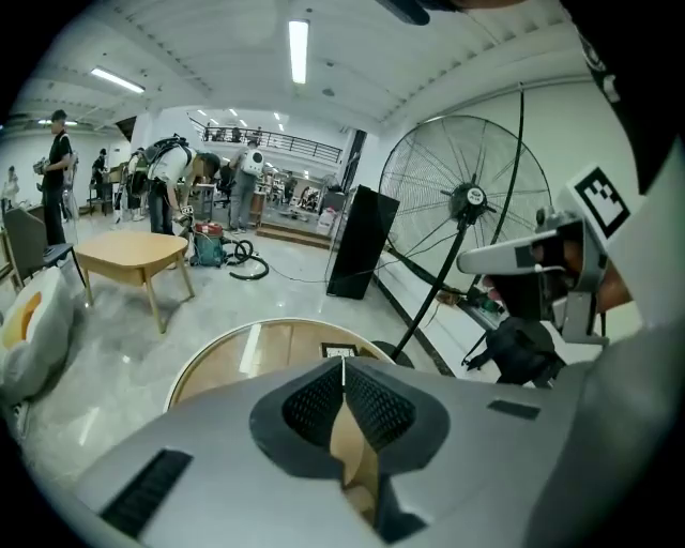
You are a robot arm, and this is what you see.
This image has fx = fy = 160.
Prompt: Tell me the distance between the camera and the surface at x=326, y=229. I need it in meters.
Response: About 3.46 m from the camera.

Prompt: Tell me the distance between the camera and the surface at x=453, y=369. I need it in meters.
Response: About 0.95 m from the camera.

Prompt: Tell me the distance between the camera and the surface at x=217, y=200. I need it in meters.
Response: About 3.12 m from the camera.

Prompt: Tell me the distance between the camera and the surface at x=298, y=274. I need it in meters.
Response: About 1.90 m from the camera.

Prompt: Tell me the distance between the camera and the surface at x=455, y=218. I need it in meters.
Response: About 0.60 m from the camera.

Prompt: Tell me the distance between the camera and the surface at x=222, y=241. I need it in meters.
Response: About 1.49 m from the camera.

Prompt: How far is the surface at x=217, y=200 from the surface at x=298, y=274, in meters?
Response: About 3.27 m, straight-line.

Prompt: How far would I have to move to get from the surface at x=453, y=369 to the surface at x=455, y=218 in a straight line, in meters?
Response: 1.06 m

